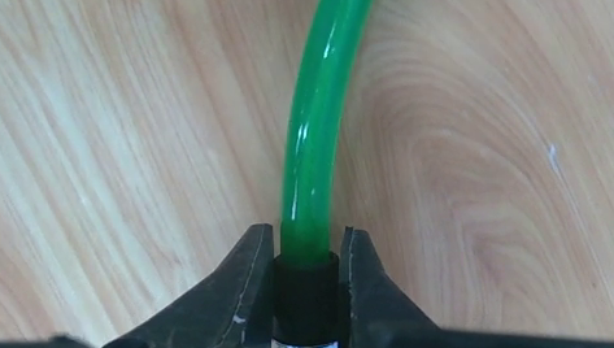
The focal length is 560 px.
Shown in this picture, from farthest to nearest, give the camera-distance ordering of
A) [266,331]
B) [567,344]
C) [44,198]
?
1. [44,198]
2. [266,331]
3. [567,344]

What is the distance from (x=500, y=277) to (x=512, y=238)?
0.012 metres

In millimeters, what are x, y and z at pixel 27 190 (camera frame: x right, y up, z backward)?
(-80, -5, -161)

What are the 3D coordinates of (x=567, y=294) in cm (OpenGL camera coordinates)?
(7.4, -3.4, -15.5)

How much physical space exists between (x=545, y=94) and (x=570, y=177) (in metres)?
0.024

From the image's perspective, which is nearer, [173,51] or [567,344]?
[567,344]

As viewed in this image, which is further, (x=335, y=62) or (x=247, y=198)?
(x=247, y=198)

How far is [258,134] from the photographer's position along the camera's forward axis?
154 mm

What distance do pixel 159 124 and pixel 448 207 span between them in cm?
8.3

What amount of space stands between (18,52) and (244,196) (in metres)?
0.074

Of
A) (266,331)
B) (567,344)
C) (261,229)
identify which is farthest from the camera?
(261,229)

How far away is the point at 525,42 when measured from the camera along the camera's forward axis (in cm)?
14.5

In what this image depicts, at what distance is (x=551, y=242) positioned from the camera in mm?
153

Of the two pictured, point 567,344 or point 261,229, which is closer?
point 567,344

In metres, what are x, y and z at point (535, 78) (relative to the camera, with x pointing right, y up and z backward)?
(0.061, 0.025, -0.146)

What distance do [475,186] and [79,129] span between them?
0.365 ft

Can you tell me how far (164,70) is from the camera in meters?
0.153

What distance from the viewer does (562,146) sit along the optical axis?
14.9 cm

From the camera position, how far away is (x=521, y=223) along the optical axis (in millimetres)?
153

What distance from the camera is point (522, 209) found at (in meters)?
0.152

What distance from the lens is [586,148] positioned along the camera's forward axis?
0.148m

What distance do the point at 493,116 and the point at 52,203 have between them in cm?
12.6

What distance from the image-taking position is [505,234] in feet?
0.503
